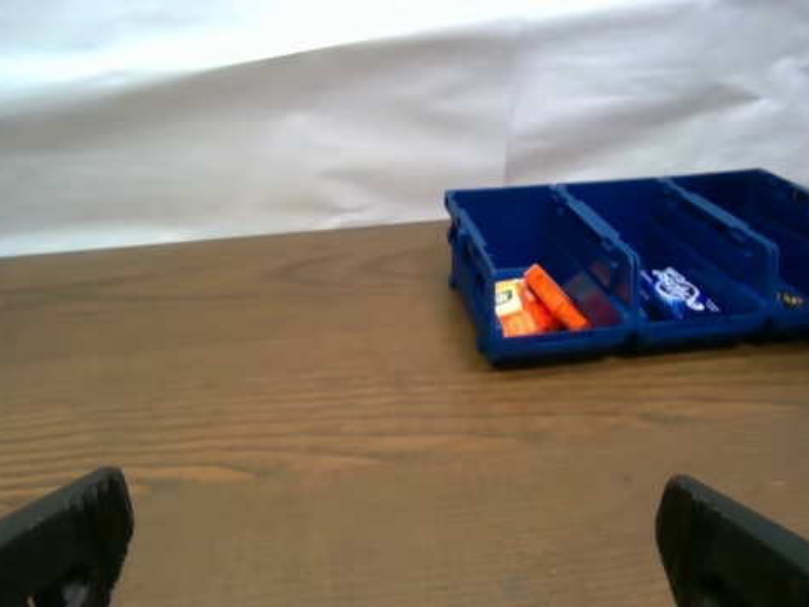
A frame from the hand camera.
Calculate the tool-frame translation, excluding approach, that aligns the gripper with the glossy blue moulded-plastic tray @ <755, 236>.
24.1 centimeters right, 5.2 centimeters down.

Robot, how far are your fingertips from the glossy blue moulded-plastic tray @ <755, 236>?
39.2 centimeters.

